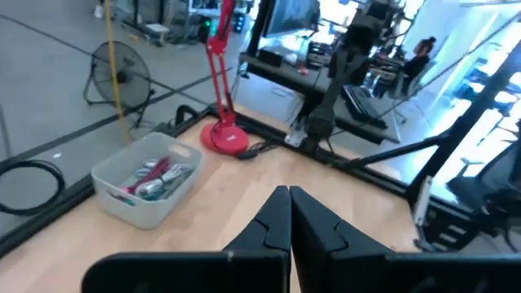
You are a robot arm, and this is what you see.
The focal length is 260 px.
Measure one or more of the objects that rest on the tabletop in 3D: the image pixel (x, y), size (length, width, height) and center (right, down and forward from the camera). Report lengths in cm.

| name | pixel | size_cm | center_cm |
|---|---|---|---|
| gray plastic bin | [107, 176] | [20.2, 16.5, 8.1] | [-21.6, 6.5, 54.4] |

